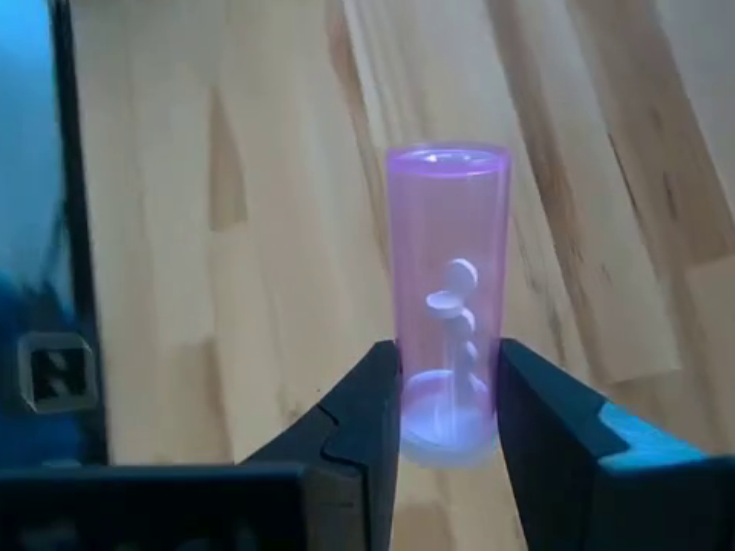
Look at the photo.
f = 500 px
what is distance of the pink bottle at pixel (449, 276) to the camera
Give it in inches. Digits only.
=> 3.7
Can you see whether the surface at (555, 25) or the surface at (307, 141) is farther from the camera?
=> surface at (307, 141)
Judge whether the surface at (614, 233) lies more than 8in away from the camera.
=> Yes
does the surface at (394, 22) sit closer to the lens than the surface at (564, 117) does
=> No
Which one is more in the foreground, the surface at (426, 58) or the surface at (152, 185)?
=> surface at (426, 58)
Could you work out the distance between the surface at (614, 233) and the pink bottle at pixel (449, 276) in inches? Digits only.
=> 7.9
